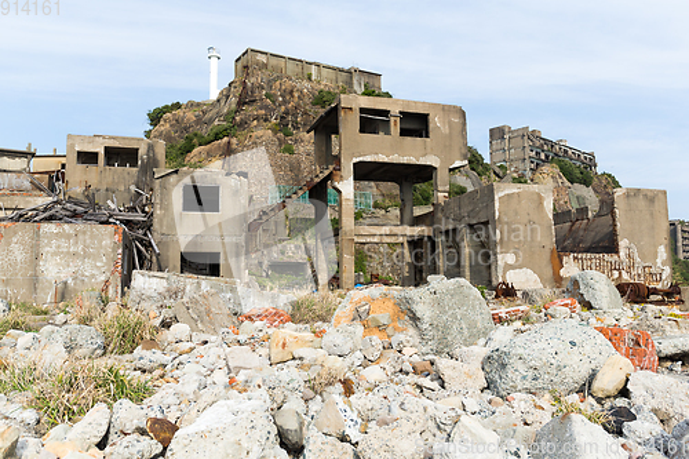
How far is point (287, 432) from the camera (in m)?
4.02
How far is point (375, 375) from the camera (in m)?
5.61
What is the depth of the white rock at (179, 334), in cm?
730.5
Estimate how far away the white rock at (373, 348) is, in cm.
636.9
